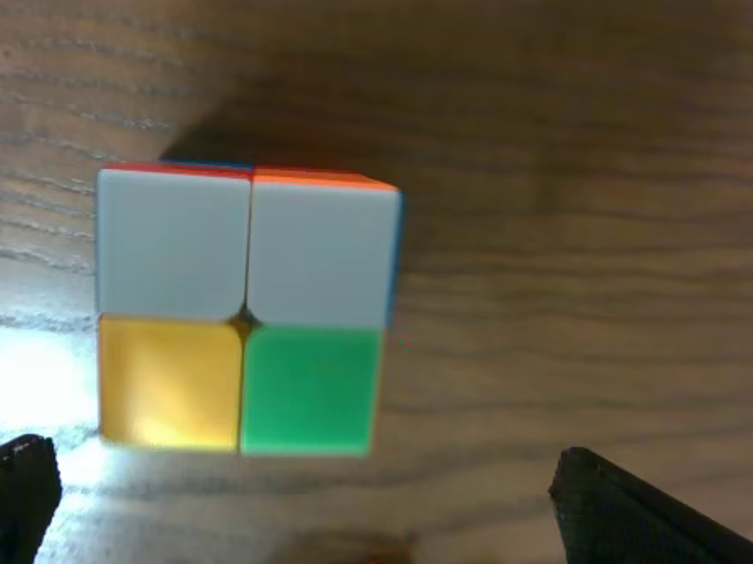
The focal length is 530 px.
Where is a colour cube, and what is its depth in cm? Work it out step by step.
Location: (246, 252)
Endpoints: (96, 301), (387, 317)
Size in pixels = √((387 − 96)² + (317 − 301)²) = 291 px
Actual size ≈ 5.0 cm
Depth = focal length × actual size ÷ size in pixels = 530 × 5.0 ÷ 291 = 9.1 cm
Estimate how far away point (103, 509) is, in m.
0.155
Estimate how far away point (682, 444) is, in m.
0.163
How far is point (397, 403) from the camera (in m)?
0.153
